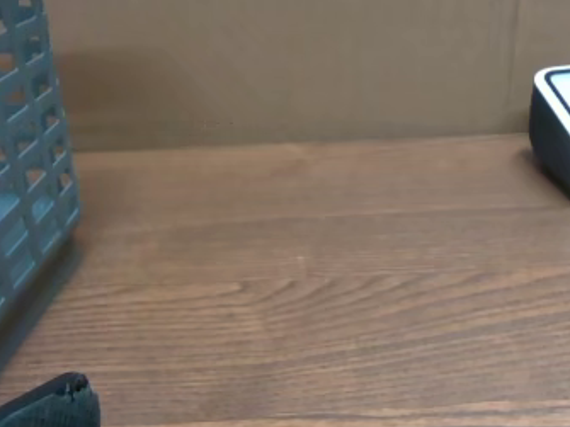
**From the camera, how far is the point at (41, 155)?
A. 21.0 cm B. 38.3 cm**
B.

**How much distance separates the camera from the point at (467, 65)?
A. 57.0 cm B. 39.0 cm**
A.

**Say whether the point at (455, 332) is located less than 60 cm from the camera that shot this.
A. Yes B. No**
A.

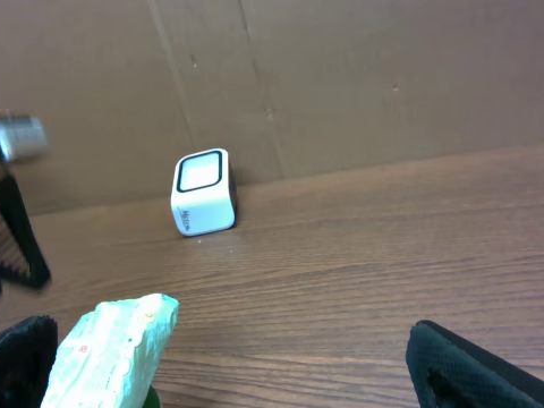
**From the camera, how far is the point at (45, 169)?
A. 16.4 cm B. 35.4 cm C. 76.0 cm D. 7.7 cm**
C.

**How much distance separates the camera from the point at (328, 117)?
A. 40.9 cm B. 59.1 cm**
B.

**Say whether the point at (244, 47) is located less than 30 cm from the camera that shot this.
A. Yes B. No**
B.

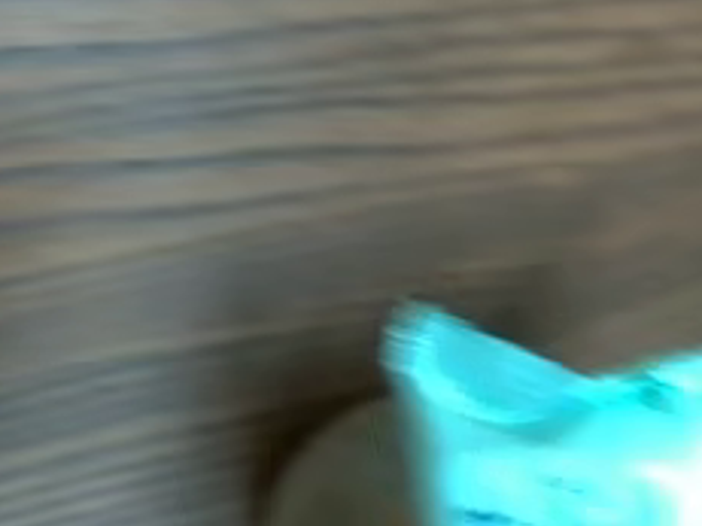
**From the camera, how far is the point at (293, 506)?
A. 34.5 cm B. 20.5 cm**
B.

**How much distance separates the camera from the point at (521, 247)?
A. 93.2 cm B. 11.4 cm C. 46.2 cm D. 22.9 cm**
D.

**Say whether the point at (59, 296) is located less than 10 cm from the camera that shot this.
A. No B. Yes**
A.

